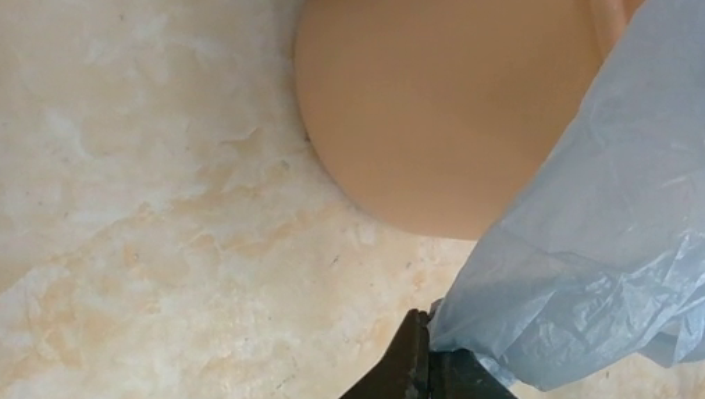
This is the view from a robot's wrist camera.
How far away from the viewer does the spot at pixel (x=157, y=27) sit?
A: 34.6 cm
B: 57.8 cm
A
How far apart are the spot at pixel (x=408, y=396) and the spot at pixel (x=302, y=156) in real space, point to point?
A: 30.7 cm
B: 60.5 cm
A
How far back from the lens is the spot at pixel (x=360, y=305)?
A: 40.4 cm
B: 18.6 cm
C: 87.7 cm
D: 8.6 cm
A
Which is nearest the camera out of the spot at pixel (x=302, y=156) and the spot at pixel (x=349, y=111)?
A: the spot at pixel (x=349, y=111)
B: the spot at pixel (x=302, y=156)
A
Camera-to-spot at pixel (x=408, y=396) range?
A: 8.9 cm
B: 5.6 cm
A
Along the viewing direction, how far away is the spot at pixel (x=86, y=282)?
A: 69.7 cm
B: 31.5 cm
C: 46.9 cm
B
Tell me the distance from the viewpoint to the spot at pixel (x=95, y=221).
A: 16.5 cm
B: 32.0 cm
B
